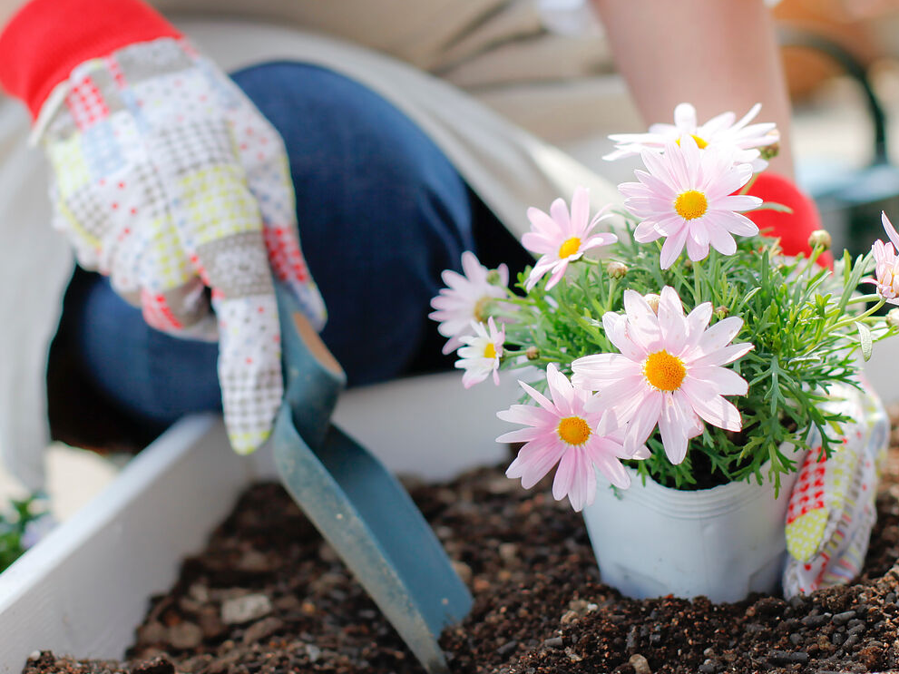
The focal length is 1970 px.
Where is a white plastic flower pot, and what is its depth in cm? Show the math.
Position in the image: (691, 539)
Edge pixels: (588, 537), (785, 535)
Size in the image = √((785 − 588)² + (537 − 535)²) = 197 px
Real size ≈ 7.8 cm
Distance = focal length × real size / size in the image = 1970 × 7.8 / 197 = 78.0 cm
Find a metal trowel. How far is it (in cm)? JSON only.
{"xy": [361, 502], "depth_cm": 85.7}
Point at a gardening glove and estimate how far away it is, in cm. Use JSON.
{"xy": [164, 180], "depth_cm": 85.7}
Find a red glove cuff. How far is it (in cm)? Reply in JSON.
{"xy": [69, 34], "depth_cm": 88.0}
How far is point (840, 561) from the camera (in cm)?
78.7
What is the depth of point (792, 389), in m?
0.738
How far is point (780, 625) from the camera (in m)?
0.746
